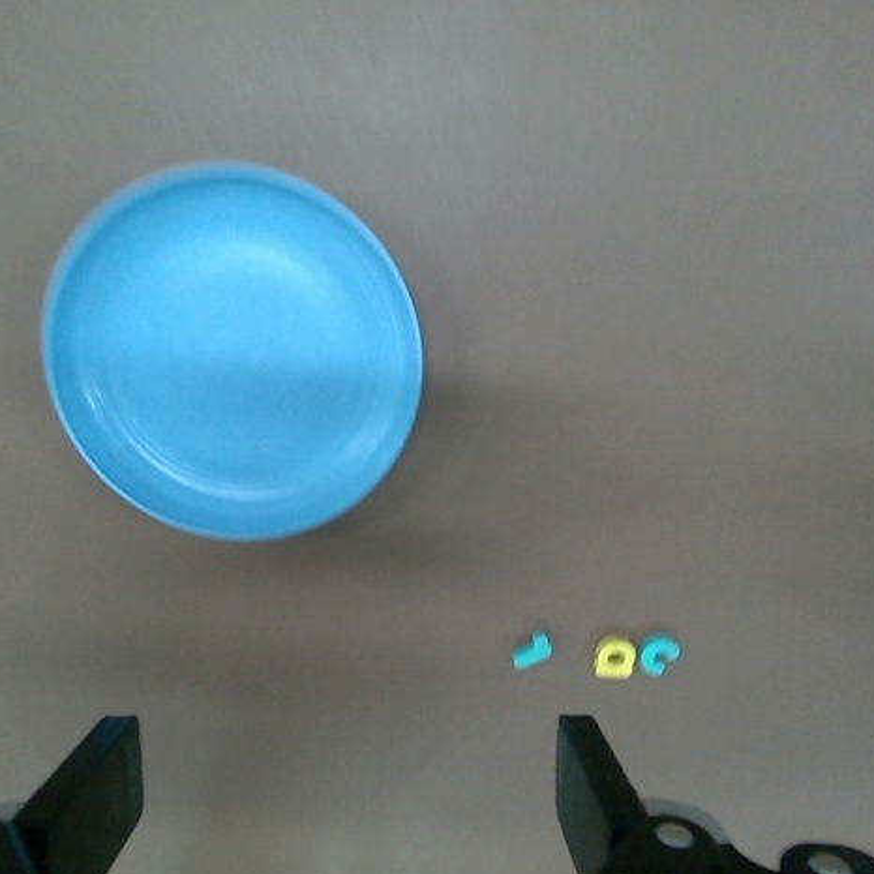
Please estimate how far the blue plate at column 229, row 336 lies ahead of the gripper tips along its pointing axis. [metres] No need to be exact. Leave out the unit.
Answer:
0.24
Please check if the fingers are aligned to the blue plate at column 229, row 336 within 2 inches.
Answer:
nope
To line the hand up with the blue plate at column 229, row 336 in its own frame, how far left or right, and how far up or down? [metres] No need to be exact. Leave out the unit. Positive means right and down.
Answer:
[-0.08, -0.11]
